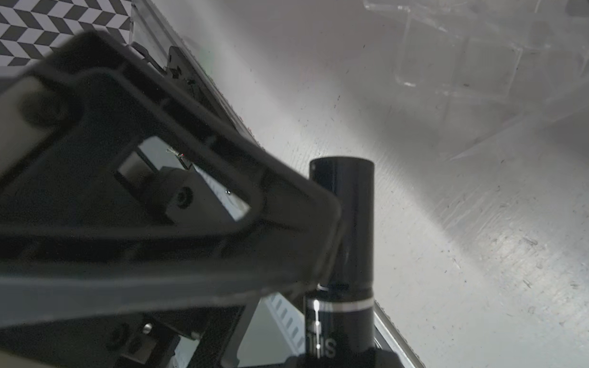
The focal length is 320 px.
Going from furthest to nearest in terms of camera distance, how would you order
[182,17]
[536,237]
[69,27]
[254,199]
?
[69,27] > [182,17] > [536,237] > [254,199]

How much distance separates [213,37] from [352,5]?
0.207m

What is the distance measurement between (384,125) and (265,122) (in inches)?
5.45

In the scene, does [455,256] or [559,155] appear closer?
[559,155]

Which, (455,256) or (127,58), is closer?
(127,58)

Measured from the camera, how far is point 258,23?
0.314 metres

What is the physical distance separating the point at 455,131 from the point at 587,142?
0.061m

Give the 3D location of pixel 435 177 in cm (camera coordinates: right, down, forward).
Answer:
(8.9, -0.4, 19.2)

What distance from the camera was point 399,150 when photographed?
0.210 meters

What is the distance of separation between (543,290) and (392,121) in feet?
0.405

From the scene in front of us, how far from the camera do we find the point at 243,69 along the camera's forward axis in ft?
1.113

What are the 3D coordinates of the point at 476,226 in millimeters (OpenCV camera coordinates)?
(106, 23, 176)

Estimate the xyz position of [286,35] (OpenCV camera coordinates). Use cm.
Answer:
(-0.4, -12.3, 28.4)

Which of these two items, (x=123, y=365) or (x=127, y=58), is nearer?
(x=127, y=58)

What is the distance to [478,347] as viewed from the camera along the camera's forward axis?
18.3 cm

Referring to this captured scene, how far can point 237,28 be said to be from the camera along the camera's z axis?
13.43 inches

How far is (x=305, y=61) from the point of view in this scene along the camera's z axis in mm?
270

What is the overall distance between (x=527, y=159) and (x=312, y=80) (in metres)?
0.167

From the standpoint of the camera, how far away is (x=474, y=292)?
0.182 m

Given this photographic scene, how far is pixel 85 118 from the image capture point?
3.15 inches

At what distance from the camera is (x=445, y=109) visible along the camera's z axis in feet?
0.599

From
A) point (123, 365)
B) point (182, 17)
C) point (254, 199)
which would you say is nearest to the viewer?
point (254, 199)
